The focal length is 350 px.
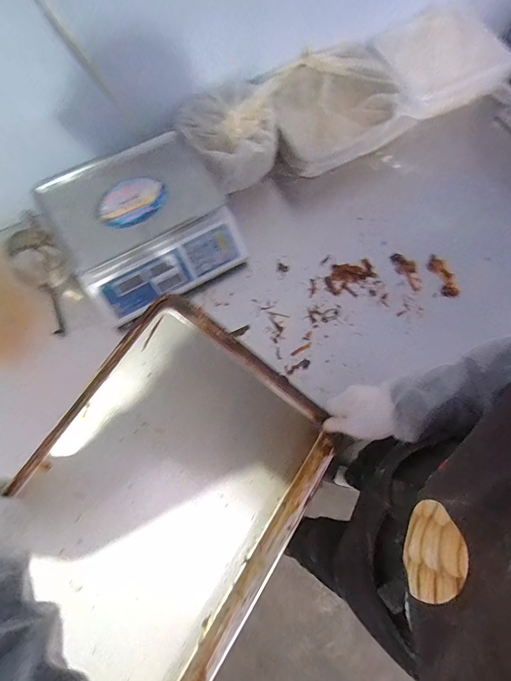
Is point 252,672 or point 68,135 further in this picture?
point 252,672

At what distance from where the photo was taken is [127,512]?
1.658 ft

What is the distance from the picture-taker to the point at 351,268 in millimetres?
794

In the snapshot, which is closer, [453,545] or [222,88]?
[453,545]

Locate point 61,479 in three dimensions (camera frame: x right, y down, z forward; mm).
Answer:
(-253, 181, 451)

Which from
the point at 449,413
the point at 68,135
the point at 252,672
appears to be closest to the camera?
the point at 449,413

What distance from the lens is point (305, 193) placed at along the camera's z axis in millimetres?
837

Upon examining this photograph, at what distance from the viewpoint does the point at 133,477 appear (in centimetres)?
50.2

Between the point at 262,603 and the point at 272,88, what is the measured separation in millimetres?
1677

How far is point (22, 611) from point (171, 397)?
280 millimetres

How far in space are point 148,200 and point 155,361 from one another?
0.39 meters

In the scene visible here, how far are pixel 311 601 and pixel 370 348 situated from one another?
44.20 inches

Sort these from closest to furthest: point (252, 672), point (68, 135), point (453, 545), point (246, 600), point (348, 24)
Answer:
point (453, 545)
point (246, 600)
point (68, 135)
point (348, 24)
point (252, 672)

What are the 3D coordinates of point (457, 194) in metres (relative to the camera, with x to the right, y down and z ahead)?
(0.549, -0.397, 0.939)

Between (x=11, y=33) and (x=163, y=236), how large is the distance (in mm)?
442

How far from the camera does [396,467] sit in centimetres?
50.3

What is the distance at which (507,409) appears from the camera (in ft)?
0.97

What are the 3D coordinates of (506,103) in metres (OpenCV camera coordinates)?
(0.695, -0.656, 0.958)

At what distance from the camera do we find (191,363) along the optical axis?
0.53 m

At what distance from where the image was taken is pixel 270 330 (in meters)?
0.76

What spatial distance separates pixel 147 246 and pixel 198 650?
712mm

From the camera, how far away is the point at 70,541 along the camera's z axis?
1.518 feet

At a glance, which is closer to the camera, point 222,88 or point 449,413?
point 449,413
